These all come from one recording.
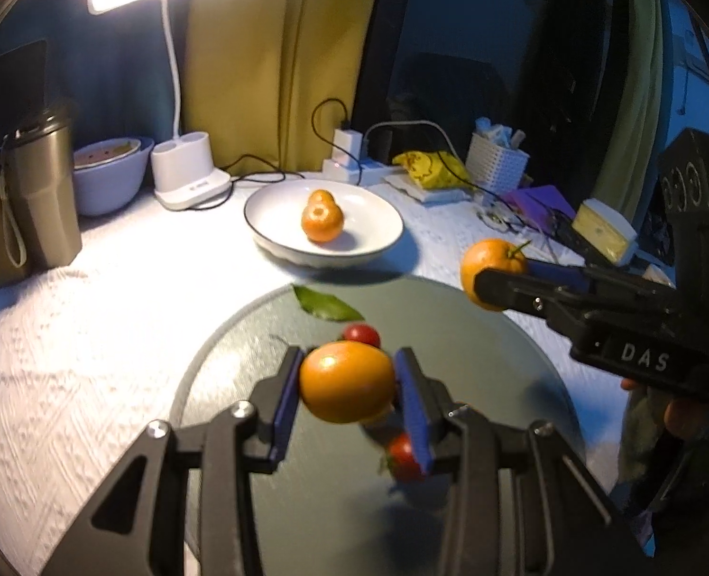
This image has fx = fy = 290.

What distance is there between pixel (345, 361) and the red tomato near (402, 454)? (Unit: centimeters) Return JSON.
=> {"answer_cm": 7.7}
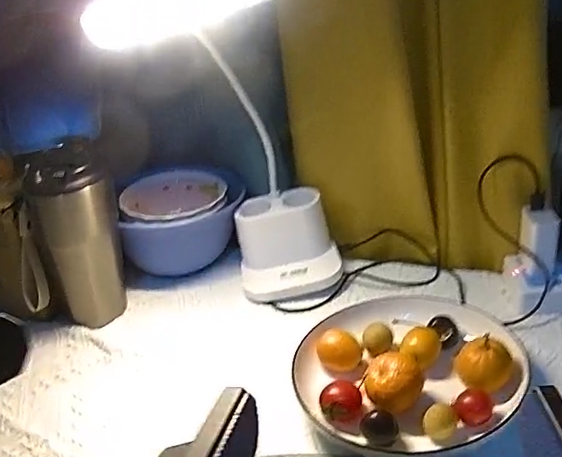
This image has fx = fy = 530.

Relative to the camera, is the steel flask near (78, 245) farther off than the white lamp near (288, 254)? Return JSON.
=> {"answer": false}
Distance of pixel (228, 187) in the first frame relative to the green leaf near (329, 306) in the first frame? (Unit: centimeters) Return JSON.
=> {"answer_cm": 26.8}
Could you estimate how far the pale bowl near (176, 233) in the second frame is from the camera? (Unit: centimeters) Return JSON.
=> {"answer_cm": 51.7}
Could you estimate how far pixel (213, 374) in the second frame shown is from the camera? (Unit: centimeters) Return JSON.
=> {"answer_cm": 42.9}
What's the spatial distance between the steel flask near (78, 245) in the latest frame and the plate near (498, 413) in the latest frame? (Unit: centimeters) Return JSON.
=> {"answer_cm": 37.9}
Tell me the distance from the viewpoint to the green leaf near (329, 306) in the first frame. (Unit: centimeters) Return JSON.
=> {"answer_cm": 23.7}
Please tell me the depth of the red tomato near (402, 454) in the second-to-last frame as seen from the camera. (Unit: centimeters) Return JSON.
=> {"answer_cm": 13.4}
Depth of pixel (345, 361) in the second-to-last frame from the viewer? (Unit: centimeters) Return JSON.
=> {"answer_cm": 9.8}
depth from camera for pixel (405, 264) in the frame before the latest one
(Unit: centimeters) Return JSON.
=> {"answer_cm": 31.0}
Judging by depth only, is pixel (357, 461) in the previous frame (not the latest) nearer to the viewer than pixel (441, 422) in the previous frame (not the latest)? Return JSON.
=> {"answer": false}
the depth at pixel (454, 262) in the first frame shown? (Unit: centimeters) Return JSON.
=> {"answer_cm": 33.1}
